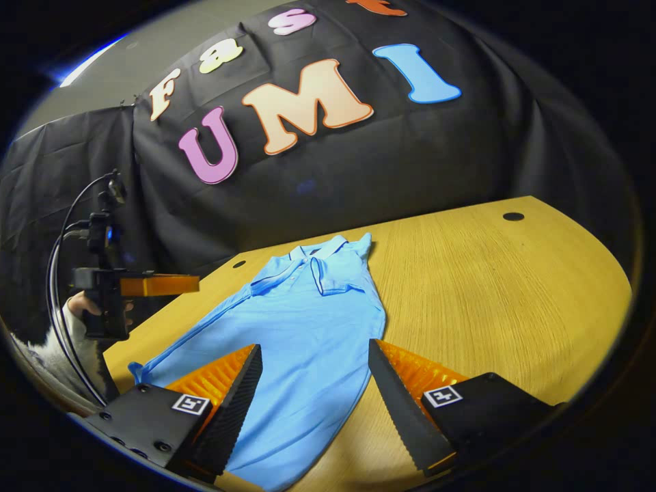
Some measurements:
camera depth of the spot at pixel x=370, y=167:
59.1 cm
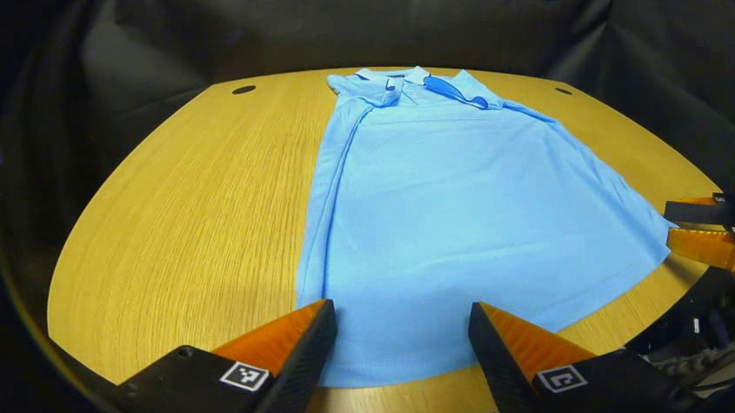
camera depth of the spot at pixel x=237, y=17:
45.8 cm
